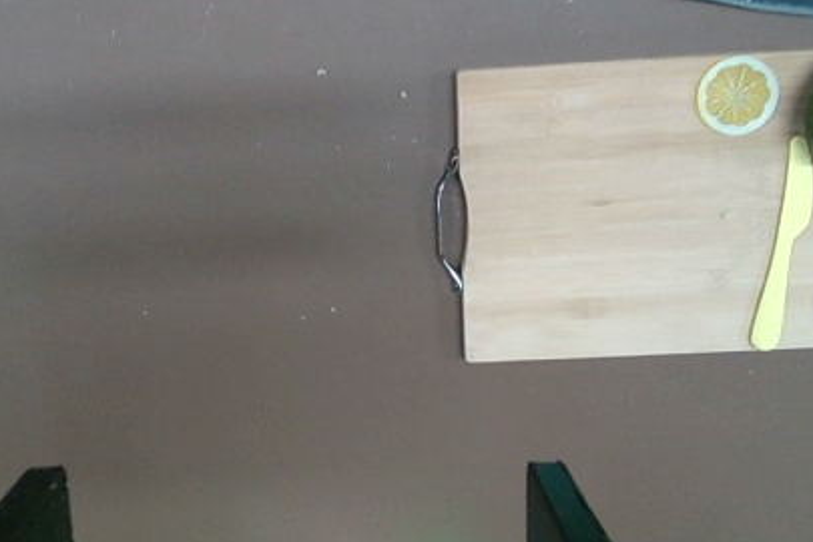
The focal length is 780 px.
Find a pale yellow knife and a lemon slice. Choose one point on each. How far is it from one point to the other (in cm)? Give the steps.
Pale yellow knife: at (799, 175), depth ≈ 58.3 cm
Lemon slice: at (737, 95), depth ≈ 56.8 cm
Gap in the image plane ≈ 8.0 cm
Depth gap = 58.3 - 56.8 = 1.5 cm
Total distance = sqrt(gap in the image plane^2 + depth gap^2) = sqrt(8.0^2 + 1.5^2) = 8.1 cm
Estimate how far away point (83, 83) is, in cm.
59.2
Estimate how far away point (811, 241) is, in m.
0.596
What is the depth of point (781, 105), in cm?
57.1
